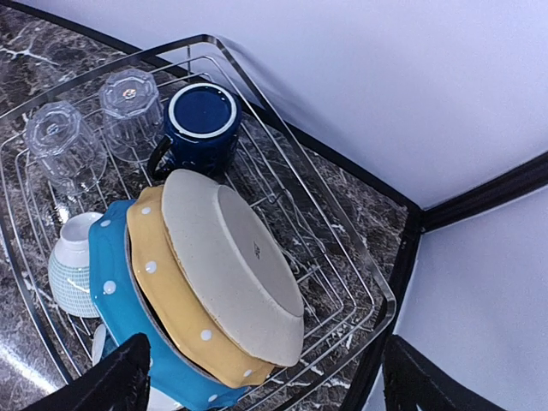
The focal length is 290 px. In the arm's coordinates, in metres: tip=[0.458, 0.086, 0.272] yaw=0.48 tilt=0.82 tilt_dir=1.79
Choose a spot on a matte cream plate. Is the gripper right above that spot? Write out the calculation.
Matte cream plate: at (244, 266)
Where the gripper would land: (233, 335)
Offset right in the picture ≈ 0.008 m
Offset up in the picture ≈ 0.044 m
Picture right, in the arm's axes = (cos(yaw), sin(yaw)) = (cos(0.48), sin(0.48)) = (0.887, 0.462)
Picture up, in the arm's axes = (-sin(yaw), cos(yaw)) = (-0.462, 0.887)
Move = offset right · picture right + offset up · picture up = 0.008 · (0.887, 0.462) + 0.044 · (-0.462, 0.887) = (-0.013, 0.043) m
Target = tip + move = (0.458, 0.086) + (-0.013, 0.043) = (0.445, 0.129) m
Length of the move = √((-0.013)² + 0.043²) = 0.045 m
Lined up (within 0.02 m)? 0.045 ≥ 0.02, so no
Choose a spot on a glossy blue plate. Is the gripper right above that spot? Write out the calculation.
Glossy blue plate: at (110, 295)
Where the gripper would land: (233, 335)
Offset right in the picture ≈ -0.074 m
Offset up in the picture ≈ 0.020 m
Picture right, in the arm's axes = (cos(yaw), sin(yaw)) = (cos(0.48), sin(0.48)) = (0.887, 0.462)
Picture up, in the arm's axes = (-sin(yaw), cos(yaw)) = (-0.462, 0.887)
Move = offset right · picture right + offset up · picture up = -0.074 · (0.887, 0.462) + 0.020 · (-0.462, 0.887) = (-0.075, -0.016) m
Target = tip + move = (0.458, 0.086) + (-0.075, -0.016) = (0.383, 0.070) m
Length of the move = √((-0.075)² + (-0.016)²) = 0.077 m
Lined up (within 0.02 m)? 0.077 ≥ 0.02, so no
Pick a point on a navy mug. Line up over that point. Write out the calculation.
Navy mug: at (201, 120)
Where the gripper would land: (233, 335)
Offset right in the picture ≈ -0.028 m
Offset up in the picture ≈ 0.194 m
Picture right, in the arm's axes = (cos(yaw), sin(yaw)) = (cos(0.48), sin(0.48)) = (0.887, 0.462)
Picture up, in the arm's axes = (-sin(yaw), cos(yaw)) = (-0.462, 0.887)
Move = offset right · picture right + offset up · picture up = -0.028 · (0.887, 0.462) + 0.194 · (-0.462, 0.887) = (-0.114, 0.159) m
Target = tip + move = (0.458, 0.086) + (-0.114, 0.159) = (0.344, 0.245) m
Length of the move = √((-0.114)² + 0.159²) = 0.196 m
Already lined up (within 0.02 m)? 0.196 ≥ 0.02, so no
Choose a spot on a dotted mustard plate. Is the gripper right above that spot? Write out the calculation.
Dotted mustard plate: at (172, 295)
Where the gripper would land: (233, 335)
Offset right in the picture ≈ -0.037 m
Offset up in the picture ≈ 0.023 m
Picture right, in the arm's axes = (cos(yaw), sin(yaw)) = (cos(0.48), sin(0.48)) = (0.887, 0.462)
Picture up, in the arm's axes = (-sin(yaw), cos(yaw)) = (-0.462, 0.887)
Move = offset right · picture right + offset up · picture up = -0.037 · (0.887, 0.462) + 0.023 · (-0.462, 0.887) = (-0.043, 0.003) m
Target = tip + move = (0.458, 0.086) + (-0.043, 0.003) = (0.415, 0.089) m
Length of the move = √((-0.043)² + 0.003²) = 0.043 m
Lined up (within 0.02 m)? 0.043 ≥ 0.02, so no
